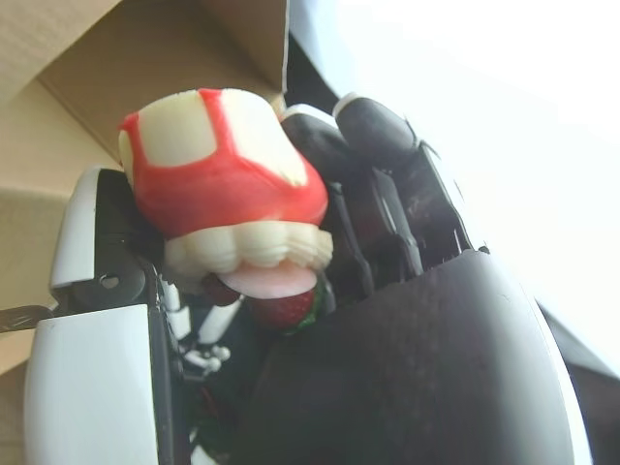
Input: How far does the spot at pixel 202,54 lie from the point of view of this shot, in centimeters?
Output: Roughly 26.3 centimeters from the viewpoint.
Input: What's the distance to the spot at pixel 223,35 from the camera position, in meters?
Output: It's about 0.266 meters away.
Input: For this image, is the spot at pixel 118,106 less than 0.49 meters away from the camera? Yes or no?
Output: yes
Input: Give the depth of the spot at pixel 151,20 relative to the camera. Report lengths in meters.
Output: About 0.258 meters.
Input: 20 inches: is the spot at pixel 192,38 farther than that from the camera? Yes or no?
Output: no
